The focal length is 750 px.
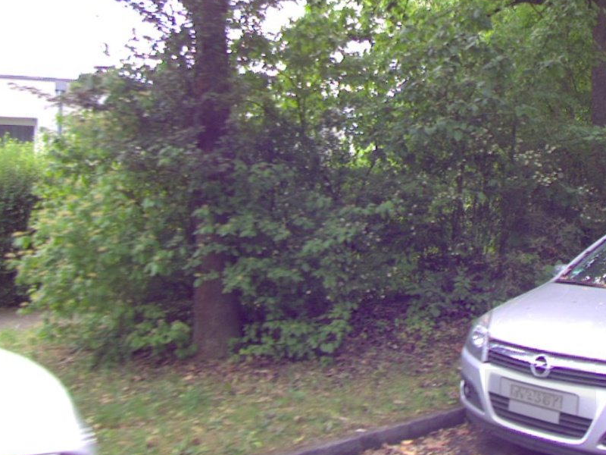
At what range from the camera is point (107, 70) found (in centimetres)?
608

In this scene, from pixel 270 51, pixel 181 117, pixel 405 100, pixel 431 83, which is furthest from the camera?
pixel 405 100

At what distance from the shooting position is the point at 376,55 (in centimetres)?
807

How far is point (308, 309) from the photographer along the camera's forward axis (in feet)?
22.6

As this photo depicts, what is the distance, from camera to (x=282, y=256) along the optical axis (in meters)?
6.61

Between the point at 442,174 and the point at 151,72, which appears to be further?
the point at 442,174

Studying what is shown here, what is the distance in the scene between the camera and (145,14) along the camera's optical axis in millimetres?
6357

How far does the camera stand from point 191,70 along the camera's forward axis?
580 cm

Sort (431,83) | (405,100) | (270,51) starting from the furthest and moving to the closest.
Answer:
(405,100) → (431,83) → (270,51)

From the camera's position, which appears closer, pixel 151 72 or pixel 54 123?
pixel 151 72

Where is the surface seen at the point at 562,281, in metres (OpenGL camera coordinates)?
(1.78, -0.35, -5.10)

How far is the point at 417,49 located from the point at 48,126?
3.64 metres

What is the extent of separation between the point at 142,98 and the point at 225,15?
1400mm

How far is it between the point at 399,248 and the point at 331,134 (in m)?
1.43

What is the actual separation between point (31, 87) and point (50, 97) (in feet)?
0.57

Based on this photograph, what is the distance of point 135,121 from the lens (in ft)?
20.1

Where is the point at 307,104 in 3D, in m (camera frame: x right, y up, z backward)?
(0.05, 1.35, -8.52)

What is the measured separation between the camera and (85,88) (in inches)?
225

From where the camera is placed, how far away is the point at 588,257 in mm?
5463

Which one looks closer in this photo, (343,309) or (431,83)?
(343,309)

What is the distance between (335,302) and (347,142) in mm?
1590

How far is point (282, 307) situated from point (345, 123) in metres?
2.38

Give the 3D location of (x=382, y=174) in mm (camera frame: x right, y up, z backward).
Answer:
(878, 561, -8161)
